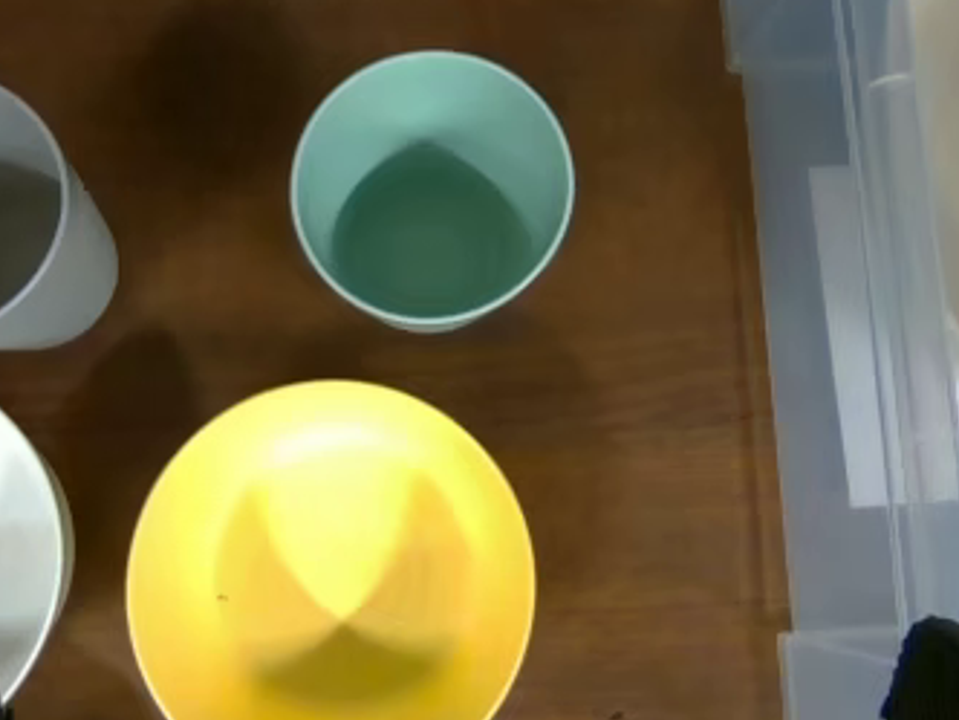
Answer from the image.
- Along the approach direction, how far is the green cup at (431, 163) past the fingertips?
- 0.250m.
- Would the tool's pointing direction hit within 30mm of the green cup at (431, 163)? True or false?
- True.
